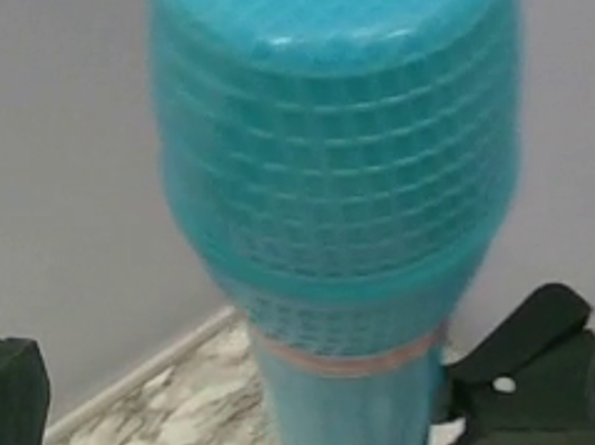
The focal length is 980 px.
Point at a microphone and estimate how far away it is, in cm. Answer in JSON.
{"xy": [334, 1], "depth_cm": 8.8}
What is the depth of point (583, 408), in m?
0.22
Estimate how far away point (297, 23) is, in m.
0.09
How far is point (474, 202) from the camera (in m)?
0.11
